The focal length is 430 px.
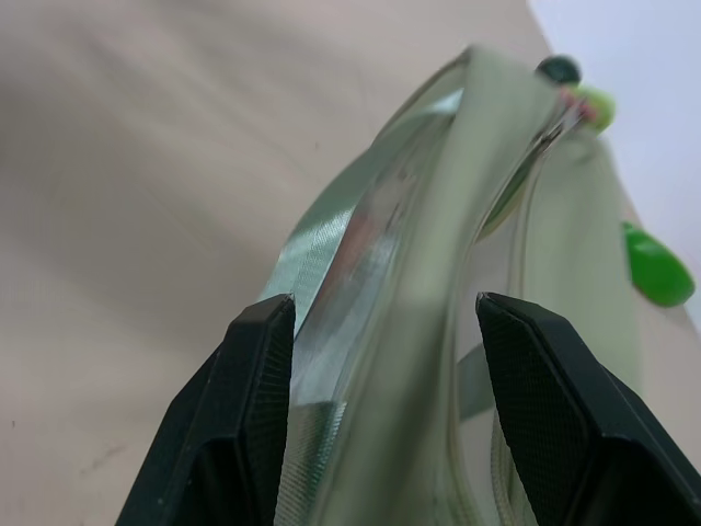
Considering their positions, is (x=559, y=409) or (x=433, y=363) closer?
(x=559, y=409)

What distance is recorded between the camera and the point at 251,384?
2.63 inches

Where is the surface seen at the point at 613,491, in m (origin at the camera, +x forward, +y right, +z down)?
(0.061, 0.038, 0.033)

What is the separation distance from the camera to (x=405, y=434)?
91 millimetres

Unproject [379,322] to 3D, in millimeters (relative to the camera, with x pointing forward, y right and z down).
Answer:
(101, 8, 14)

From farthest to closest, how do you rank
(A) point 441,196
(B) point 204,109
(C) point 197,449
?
(B) point 204,109 > (A) point 441,196 > (C) point 197,449

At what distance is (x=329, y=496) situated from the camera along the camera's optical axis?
0.09 metres

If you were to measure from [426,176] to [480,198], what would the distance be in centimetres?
1.7

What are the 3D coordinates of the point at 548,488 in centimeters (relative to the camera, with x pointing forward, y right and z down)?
(7.0, 3.3, 3.6)

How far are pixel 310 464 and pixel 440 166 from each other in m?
0.09

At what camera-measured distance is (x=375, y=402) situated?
3.62 inches

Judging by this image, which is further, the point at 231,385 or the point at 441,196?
the point at 441,196

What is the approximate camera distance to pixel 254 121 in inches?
12.70

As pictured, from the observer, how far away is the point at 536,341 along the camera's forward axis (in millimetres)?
75

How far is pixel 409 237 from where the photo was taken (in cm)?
11.3

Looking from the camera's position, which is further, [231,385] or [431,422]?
[431,422]

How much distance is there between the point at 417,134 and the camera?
0.447 feet

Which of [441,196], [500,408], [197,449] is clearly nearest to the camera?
[197,449]

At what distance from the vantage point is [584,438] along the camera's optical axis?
0.203 ft

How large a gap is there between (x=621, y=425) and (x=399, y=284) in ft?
0.18

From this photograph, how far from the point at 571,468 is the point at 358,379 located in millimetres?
43
